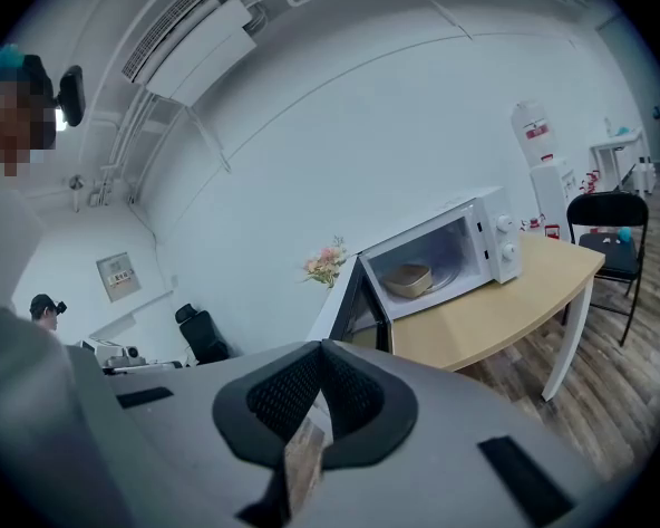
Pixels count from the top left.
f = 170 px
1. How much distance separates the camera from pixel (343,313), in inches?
8.6 inches
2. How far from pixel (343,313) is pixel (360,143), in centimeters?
120.9 centimeters
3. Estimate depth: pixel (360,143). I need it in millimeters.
1005 millimeters
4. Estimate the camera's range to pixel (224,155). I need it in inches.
48.4 inches
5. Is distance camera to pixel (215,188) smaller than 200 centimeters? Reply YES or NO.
YES
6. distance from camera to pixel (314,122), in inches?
40.0 inches
